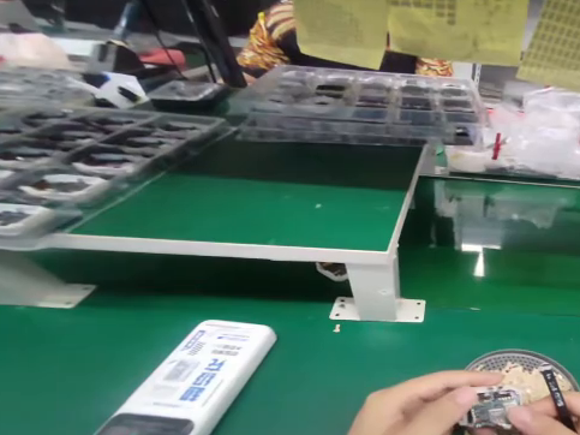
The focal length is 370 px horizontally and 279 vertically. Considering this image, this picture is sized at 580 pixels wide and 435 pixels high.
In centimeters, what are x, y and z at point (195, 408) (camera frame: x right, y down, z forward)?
(-7.4, 20.1, 34.2)

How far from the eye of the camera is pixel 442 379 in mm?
236

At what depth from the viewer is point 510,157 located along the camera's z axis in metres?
0.639

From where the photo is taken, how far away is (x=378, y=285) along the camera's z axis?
34.4cm

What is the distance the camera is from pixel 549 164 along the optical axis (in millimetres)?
615

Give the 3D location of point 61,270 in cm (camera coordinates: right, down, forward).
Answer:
(-22.7, 8.5, 56.9)

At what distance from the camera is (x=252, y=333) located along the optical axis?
0.396 m

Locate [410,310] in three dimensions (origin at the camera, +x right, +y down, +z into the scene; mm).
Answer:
(118, 134, 401)

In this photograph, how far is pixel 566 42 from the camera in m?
0.457

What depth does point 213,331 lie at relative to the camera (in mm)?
413

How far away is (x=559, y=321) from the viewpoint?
0.343m

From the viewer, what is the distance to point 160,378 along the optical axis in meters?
0.379
